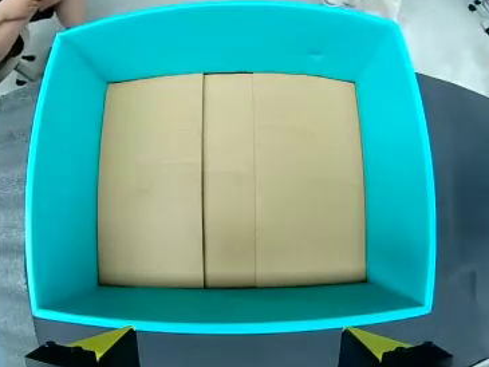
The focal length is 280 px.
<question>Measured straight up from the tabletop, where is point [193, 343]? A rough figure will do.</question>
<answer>Approximately 0 mm.</answer>
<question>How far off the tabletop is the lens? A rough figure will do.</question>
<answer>Approximately 350 mm.</answer>
